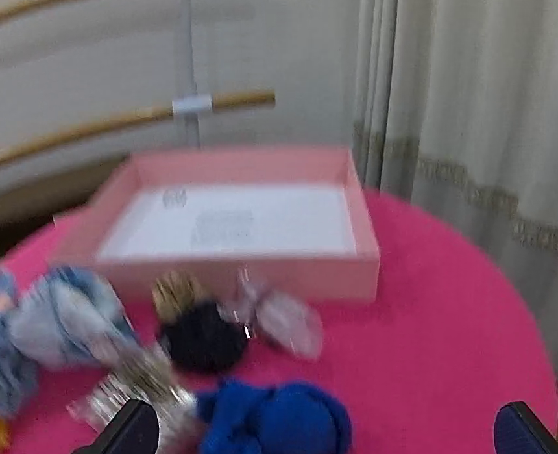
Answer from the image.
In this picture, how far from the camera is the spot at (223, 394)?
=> The depth is 0.208 metres.
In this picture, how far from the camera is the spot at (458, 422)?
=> The depth is 0.221 metres.
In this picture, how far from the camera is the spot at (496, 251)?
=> The depth is 1.159 metres.
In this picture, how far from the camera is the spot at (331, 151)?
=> The depth is 0.511 metres.
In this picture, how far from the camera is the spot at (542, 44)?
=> The depth is 0.837 metres.
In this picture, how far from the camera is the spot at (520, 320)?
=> The depth is 0.298 metres.
